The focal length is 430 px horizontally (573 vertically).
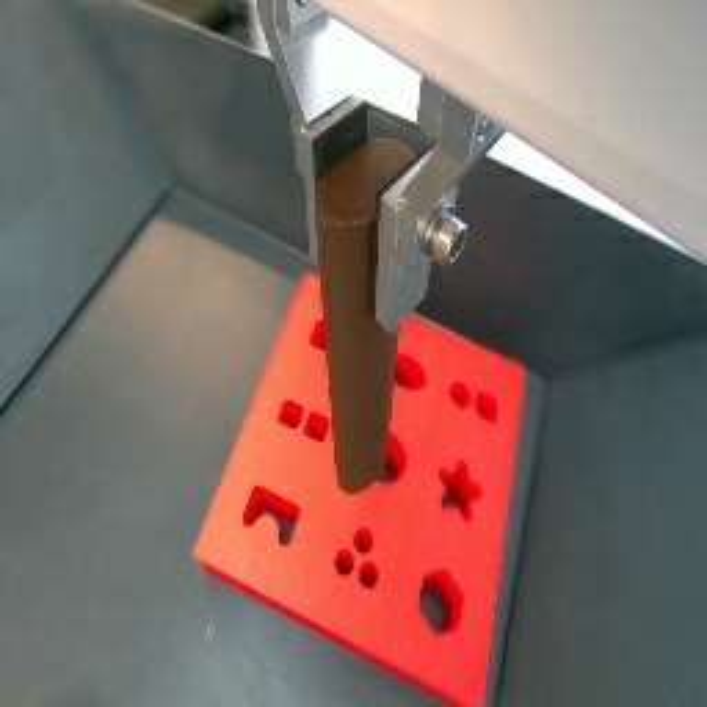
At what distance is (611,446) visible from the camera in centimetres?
38.5

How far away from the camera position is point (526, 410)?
45.7 cm

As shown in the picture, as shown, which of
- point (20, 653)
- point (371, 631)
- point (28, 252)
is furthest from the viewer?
point (28, 252)

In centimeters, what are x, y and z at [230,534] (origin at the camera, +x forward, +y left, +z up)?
(33.9, 9.1, -10.7)

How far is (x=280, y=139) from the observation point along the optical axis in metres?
0.460

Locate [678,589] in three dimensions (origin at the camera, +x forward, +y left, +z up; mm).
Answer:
(301, -235, -125)

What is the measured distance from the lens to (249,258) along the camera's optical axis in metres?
0.511

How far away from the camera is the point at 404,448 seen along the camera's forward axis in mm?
378

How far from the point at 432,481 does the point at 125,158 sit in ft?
1.460

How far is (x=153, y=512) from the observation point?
0.390m

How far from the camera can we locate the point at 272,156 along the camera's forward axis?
47.3cm

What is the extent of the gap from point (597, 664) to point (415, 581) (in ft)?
0.448

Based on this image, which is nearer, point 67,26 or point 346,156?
point 346,156

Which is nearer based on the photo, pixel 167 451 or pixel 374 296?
pixel 374 296

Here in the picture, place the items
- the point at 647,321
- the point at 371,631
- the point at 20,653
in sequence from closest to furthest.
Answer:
the point at 371,631 → the point at 20,653 → the point at 647,321

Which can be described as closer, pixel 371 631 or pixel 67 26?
pixel 371 631

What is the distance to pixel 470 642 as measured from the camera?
32.1 cm

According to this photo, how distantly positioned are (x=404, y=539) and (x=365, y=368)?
213 mm

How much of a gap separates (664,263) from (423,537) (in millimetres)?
269

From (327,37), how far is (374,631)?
0.300 meters

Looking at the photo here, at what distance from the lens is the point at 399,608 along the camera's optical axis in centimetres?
32.7

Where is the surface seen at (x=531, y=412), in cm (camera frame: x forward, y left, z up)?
(45.7, -19.8, -4.8)

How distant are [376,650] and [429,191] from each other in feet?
0.925
